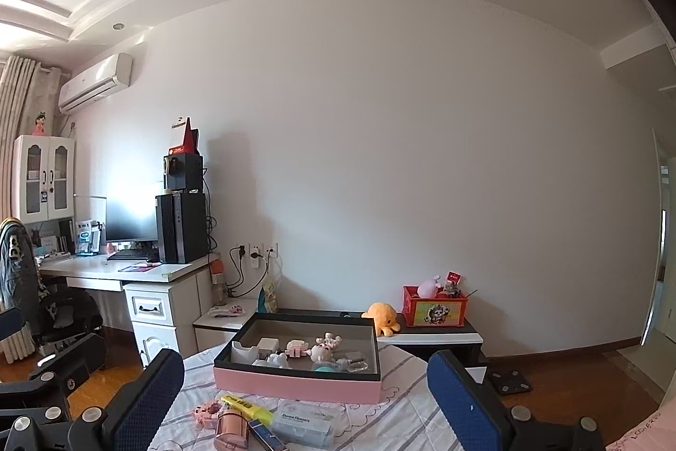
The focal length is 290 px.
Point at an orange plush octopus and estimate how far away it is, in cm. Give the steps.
Pixel: (382, 315)
Endpoints: (371, 304), (395, 333)
Apparent size = √((395 - 371)² + (333 - 304)²) = 38 px
Real size ≈ 18.8 cm
Distance = focal length · real size / apparent size = 290 · 18.8 / 38 = 143.5 cm
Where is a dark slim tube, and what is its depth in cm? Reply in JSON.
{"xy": [267, 438], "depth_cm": 34.7}
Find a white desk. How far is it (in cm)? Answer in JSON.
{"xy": [139, 278], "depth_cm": 125.9}
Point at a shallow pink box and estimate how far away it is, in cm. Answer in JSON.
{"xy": [297, 384], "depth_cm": 44.6}
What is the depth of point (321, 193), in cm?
158.8
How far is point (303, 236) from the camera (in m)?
1.648
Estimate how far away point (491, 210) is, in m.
1.444
